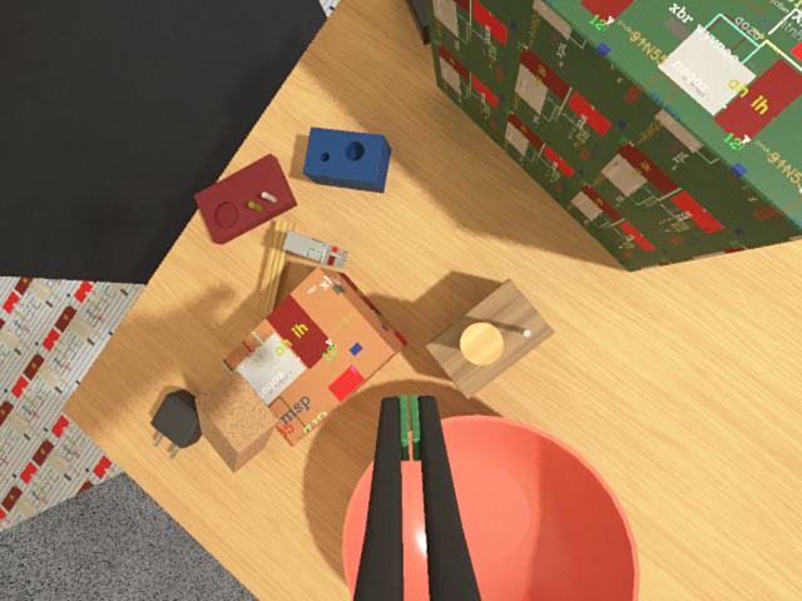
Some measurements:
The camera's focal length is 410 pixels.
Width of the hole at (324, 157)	8 millimeters
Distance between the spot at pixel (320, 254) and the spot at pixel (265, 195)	78 millimeters
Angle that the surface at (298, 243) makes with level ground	0°
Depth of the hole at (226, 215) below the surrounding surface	5 millimeters
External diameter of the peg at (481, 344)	23 millimeters
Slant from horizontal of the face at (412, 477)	40°
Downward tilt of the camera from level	81°
